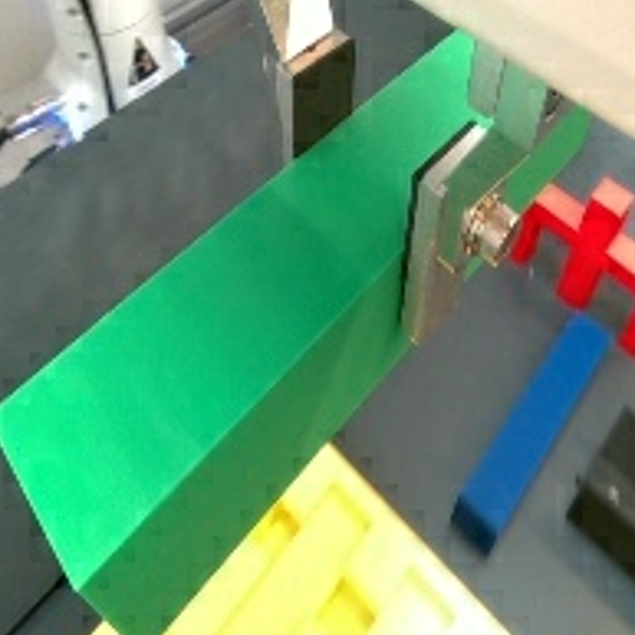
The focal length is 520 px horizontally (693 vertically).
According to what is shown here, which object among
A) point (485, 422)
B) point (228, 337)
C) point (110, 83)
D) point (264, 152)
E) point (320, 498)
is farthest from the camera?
point (110, 83)

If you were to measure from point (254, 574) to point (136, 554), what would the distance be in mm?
275

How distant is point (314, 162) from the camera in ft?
0.446

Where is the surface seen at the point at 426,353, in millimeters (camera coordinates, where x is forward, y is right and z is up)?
(506, 108, -27)

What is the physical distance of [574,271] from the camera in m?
0.513

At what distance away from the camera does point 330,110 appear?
0.140 metres

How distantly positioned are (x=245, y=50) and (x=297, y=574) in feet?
1.161

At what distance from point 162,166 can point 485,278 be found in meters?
0.337

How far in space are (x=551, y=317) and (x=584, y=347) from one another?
6.9cm

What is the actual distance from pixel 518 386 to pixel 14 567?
17.30 inches

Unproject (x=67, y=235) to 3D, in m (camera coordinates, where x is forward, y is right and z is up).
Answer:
(0.408, -0.194, 0.048)

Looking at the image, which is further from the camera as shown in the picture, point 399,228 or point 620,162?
point 620,162

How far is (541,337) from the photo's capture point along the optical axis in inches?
20.17

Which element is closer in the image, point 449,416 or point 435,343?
point 449,416

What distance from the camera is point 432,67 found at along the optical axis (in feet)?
0.519

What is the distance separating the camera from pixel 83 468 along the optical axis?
9.5cm

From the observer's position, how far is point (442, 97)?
151mm

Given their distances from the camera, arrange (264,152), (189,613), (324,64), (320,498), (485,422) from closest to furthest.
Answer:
(324,64)
(189,613)
(320,498)
(485,422)
(264,152)

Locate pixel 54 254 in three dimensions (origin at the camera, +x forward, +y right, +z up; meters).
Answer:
(0.404, -0.202, 0.036)

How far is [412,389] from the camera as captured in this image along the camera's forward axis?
0.485 m

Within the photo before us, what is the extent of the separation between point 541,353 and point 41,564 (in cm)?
46.2

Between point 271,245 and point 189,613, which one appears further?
point 189,613

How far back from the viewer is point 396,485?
437 mm
